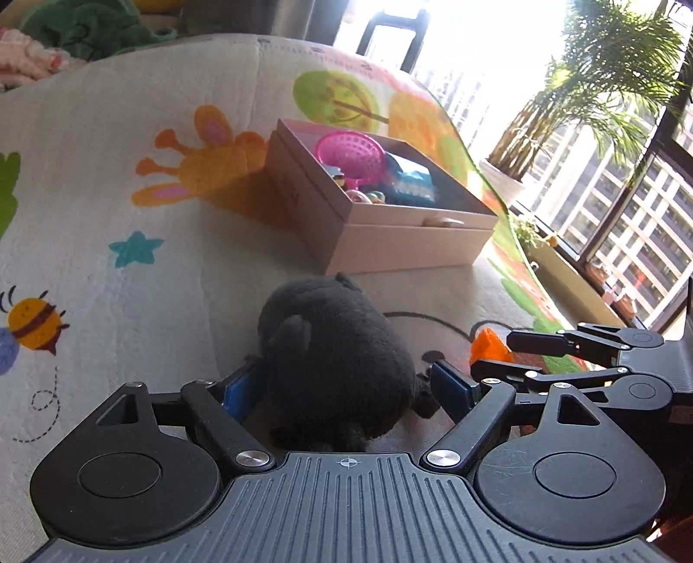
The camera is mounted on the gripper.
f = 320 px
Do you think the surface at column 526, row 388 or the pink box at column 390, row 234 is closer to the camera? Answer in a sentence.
In the depth comparison of the surface at column 526, row 388 and the pink box at column 390, row 234, the closer one is the surface at column 526, row 388.
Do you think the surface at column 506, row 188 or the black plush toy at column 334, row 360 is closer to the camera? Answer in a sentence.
In the depth comparison of the surface at column 506, row 188 and the black plush toy at column 334, row 360, the closer one is the black plush toy at column 334, row 360.
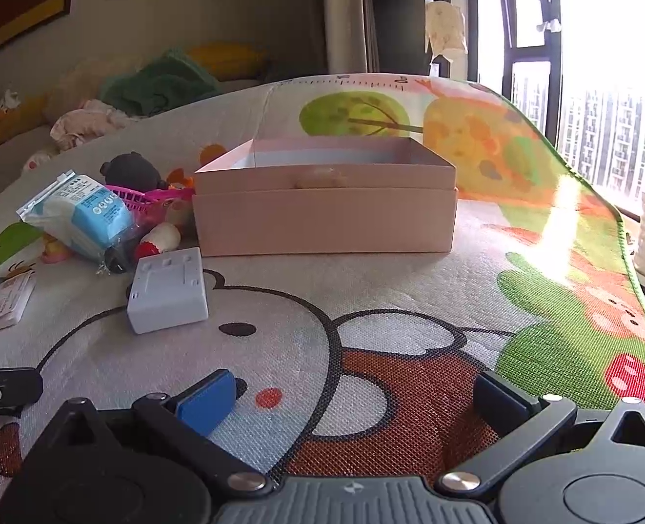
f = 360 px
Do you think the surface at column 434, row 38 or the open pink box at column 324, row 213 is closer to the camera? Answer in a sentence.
In the depth comparison of the surface at column 434, row 38 and the open pink box at column 324, row 213, the closer one is the open pink box at column 324, row 213.
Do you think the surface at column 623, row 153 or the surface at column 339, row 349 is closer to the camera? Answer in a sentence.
In the depth comparison of the surface at column 623, row 153 and the surface at column 339, row 349, the closer one is the surface at column 339, row 349.
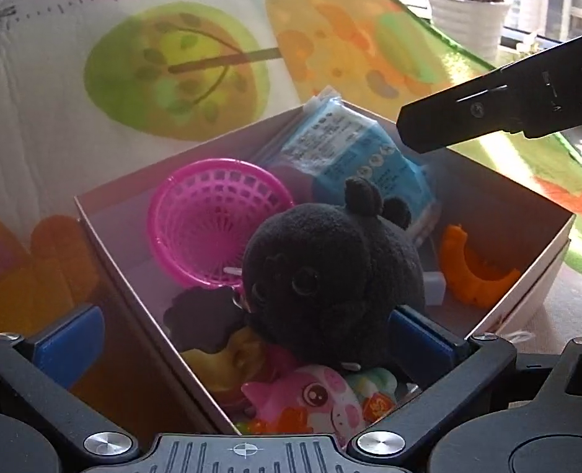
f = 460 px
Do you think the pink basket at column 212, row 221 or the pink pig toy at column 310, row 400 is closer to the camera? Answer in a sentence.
In the depth comparison of the pink basket at column 212, row 221 and the pink pig toy at column 310, row 400, the closer one is the pink pig toy.
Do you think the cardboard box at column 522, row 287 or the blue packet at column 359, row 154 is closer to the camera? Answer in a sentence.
In the depth comparison of the cardboard box at column 522, row 287 and the blue packet at column 359, row 154, the closer one is the cardboard box.
